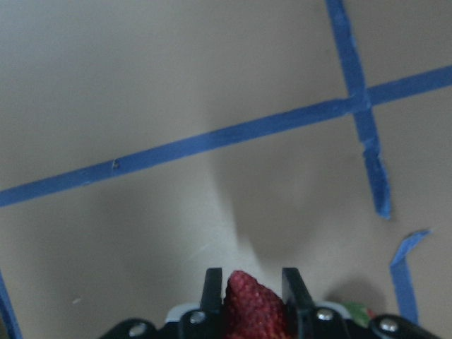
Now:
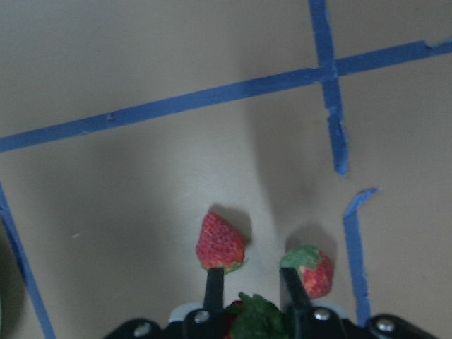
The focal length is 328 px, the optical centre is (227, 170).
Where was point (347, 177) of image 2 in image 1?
[390, 219]
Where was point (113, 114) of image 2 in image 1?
[118, 161]
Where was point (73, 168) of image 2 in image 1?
[74, 223]
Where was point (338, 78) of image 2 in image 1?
[372, 107]
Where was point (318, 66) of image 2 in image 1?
[347, 96]
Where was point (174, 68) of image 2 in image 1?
[185, 107]
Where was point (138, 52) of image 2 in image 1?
[146, 91]
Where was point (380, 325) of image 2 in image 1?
on the gripper
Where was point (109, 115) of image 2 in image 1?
[114, 162]
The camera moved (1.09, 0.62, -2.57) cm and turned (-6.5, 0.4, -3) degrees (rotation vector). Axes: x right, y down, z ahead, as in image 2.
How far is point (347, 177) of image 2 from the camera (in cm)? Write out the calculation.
In image 1: (390, 219)
Lens distortion: small
Corrected for the turn = (390, 219) rotated by (6.5, -0.4, 3) degrees = (383, 190)
Disparity in x = 383 - 347 = 36 px
Pixels from centre = 383 - 227 = 156 px
Depth = (focal length * move right - pixels from centre * move ahead) / disparity = (328 * 1.09 - 156 * (-2.57)) / 36 = (357.52 - (-400.92)) / 36 = 758.44 / 36 = 21.1 cm
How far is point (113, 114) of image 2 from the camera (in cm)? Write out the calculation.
In image 1: (118, 161)
Lens distortion: small
Corrected for the turn = (118, 161) rotated by (6.5, -0.4, 3) degrees = (116, 118)
Disparity in y = 118 - 114 = 4 px, too small to triangulate
Depth by eye ≈ 21.0 cm
